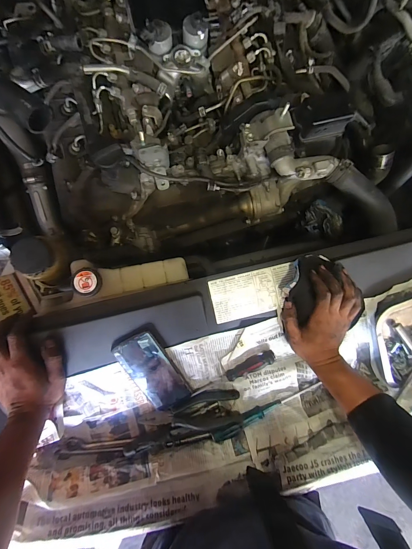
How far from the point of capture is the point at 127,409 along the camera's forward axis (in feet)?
1.75

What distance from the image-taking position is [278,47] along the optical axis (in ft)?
2.06

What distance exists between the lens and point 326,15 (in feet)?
2.13

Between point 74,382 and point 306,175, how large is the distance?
579 mm

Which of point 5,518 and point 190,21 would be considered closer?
point 5,518

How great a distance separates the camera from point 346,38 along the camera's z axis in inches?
28.87

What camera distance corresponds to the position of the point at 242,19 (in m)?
0.60

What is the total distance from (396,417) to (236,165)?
1.819 feet

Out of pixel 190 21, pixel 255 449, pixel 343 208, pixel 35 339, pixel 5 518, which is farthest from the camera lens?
pixel 343 208

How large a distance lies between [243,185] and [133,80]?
326mm

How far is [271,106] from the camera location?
0.59 metres

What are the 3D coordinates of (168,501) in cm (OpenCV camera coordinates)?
(-6.5, 39.3, 49.1)

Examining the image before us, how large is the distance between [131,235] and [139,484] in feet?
1.68

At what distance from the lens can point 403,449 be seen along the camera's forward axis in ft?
1.36

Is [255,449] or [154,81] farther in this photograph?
[154,81]

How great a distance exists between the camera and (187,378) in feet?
1.76

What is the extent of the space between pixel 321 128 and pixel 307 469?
0.63 m

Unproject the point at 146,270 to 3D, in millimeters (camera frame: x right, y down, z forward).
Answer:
(-108, -8, 515)

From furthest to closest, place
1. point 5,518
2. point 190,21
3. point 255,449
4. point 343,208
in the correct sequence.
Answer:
point 343,208, point 190,21, point 255,449, point 5,518

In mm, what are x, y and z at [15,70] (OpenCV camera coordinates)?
(-400, -429, 586)

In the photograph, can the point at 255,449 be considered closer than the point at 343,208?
Yes

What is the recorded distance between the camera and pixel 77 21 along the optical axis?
2.189 feet

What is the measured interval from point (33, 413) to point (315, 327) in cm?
48.0
